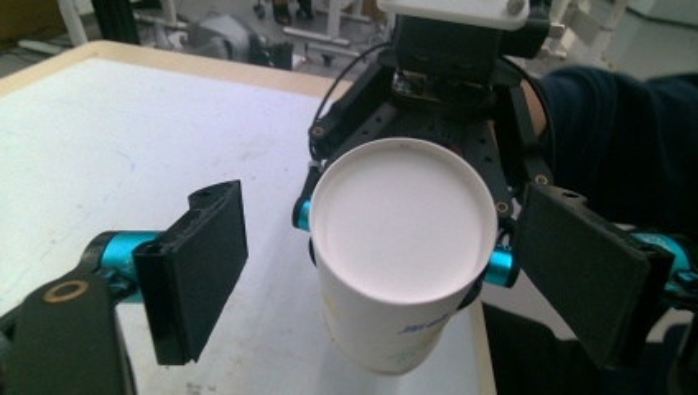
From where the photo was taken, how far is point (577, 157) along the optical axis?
9.35 inches

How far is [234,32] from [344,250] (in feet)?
6.50

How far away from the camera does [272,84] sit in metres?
0.53

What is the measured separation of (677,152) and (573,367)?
0.22 m

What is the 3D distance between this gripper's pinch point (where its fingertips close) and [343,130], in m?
0.08

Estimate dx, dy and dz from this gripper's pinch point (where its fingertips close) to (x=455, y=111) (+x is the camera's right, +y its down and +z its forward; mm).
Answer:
(39, -46, 54)

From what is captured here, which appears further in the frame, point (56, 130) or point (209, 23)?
point (209, 23)

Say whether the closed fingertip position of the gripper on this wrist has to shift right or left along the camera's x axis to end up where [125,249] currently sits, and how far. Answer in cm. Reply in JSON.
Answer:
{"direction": "left", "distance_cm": 5.9}

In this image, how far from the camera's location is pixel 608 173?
0.822 feet

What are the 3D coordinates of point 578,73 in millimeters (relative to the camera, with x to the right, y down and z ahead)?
(150, -80, 230)

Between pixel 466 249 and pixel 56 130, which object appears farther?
pixel 56 130

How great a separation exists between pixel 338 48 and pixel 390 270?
2.61 meters

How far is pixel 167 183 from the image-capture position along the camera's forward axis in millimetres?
317

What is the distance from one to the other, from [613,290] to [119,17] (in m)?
1.40

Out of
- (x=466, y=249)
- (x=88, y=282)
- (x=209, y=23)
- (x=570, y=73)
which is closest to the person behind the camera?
(x=88, y=282)

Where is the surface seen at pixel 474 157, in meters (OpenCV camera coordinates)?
(0.058, -0.018, 0.162)

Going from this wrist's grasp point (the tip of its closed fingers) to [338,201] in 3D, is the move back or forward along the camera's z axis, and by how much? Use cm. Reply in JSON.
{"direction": "back", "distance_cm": 2.2}

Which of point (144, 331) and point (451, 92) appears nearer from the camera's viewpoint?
point (451, 92)

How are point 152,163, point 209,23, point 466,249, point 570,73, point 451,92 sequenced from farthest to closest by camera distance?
point 209,23 > point 152,163 > point 570,73 > point 451,92 > point 466,249

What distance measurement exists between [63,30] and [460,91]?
276.6 cm

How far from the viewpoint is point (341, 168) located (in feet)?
0.31

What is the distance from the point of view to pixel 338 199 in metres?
0.09

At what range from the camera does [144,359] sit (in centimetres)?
20.1

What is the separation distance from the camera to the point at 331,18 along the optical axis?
2.47 meters

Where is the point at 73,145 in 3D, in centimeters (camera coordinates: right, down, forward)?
(-26.7, -4.9, 34.4)

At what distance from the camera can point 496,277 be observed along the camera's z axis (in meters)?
0.14

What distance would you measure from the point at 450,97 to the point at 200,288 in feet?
0.44
